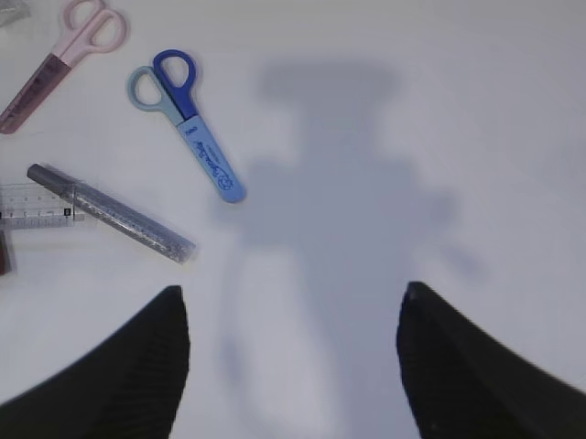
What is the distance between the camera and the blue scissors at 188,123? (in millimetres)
320 millimeters
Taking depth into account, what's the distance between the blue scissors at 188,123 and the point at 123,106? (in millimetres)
55 millimeters
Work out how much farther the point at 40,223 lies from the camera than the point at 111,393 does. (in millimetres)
246 millimeters
